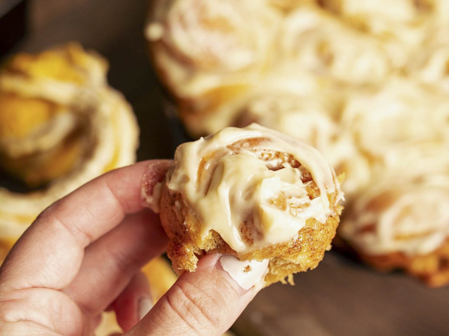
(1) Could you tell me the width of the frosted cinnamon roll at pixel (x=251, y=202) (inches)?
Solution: roughly 2.1 inches
